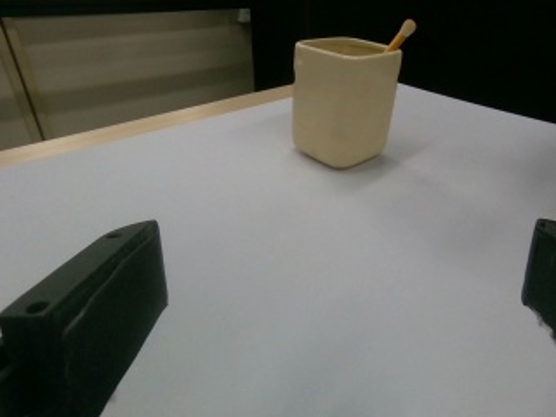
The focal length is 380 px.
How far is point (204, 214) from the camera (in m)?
0.306
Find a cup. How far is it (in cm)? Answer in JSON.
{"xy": [344, 86], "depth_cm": 33.1}
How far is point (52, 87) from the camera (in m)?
1.284
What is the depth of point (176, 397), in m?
0.179
